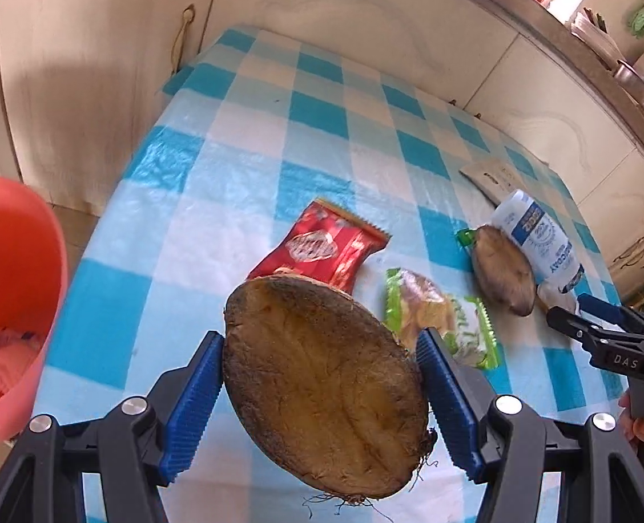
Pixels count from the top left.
Input: how far between the brown half taro at 322,388 and the surface at 201,259
Answer in cm.
Output: 9.9 centimetres
Input: Point to the red wrapper.
Output: 322,251
Input: Locate the checked table and estimate the distance from the camera (cm).
Output: 225,159, 21.9 centimetres
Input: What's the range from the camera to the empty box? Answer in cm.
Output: not in frame
Input: Give a pixel on the white bottle, and its distance along the optical axis in cm.
Output: 539,239, 24.4 centimetres
